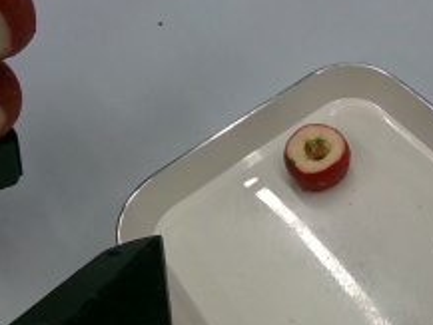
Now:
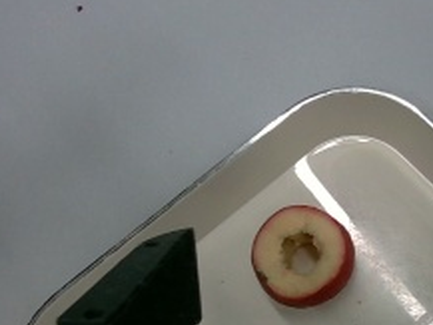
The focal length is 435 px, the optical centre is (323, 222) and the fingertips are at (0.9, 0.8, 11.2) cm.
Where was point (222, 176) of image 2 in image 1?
[266, 110]
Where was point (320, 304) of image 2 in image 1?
[326, 189]
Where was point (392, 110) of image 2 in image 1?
[377, 78]
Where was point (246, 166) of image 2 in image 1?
[281, 108]
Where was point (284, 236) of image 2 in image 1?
[306, 140]
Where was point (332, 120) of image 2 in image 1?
[336, 85]
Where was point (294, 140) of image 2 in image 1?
[312, 96]
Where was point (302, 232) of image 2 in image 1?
[318, 138]
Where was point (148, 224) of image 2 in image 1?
[214, 135]
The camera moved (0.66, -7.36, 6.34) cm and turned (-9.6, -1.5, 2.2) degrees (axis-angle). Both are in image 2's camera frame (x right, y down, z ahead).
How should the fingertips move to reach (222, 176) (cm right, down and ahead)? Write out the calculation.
Same point in image 1: (266, 110)
Lens distortion: small
With the camera's turn undone = (266, 110) rotated by (9.6, 1.5, -2.2) degrees = (269, 31)
Parallax in y = 31 − 176 = -145 px
Pixels from centre = 31 − 222 = -191 px
Depth = (focal length × move down − pixels from centre × move ahead) / parallax = (435 × (-7.36) − (-191) × 6.34) / (-145) = (-3201.6 − (-1210.94)) / (-145) = -1990.66 / (-145) = 13.7 cm
Right of the camera = (x − centre x) × depth / focal length = (222 − 323) × 13.7 / 435 = -3.2 cm
Down from the camera = (y − centre y) × depth / focal length = (176 − 222) × 13.7 / 435 = -1.4 cm
Offset = (right, down, depth) − fingertips = (-3.2, -1.4, 13.7) − (0.9, 0.8, 11.2) = (-4.1, -2.2, 2.5) cm
If I closed now, would that point be between the fingertips? no
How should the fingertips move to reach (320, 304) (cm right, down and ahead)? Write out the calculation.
Same point in image 1: (326, 189)
Lens distortion: small
With the camera's turn undone = (326, 189) rotated by (9.6, 1.5, -2.2) degrees = (335, 114)
Parallax in y = 114 − 304 = -190 px
Pixels from centre = 114 − 222 = -108 px
Depth = (focal length × move down − pixels from centre × move ahead) / parallax = (435 × (-7.36) − (-108) × 6.34) / (-190) = (-3201.6 − (-684.72)) / (-190) = -2516.88 / (-190) = 13.2 cm
Right of the camera = (x − centre x) × depth / focal length = (320 − 323) × 13.2 / 435 = -0.1 cm
Down from the camera = (y − centre y) × depth / focal length = (304 − 222) × 13.2 / 435 = 2.5 cm
Offset = (right, down, depth) − fingertips = (-0.1, 2.5, 13.2) − (0.9, 0.8, 11.2) = (-1.0, 1.7, 2.0) cm
If I closed now, would that point be between the fingertips? no
